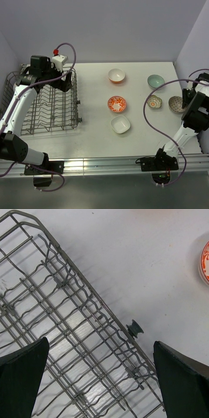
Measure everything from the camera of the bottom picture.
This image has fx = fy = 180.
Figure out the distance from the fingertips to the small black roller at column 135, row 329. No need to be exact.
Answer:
Approximately 0.15 m.
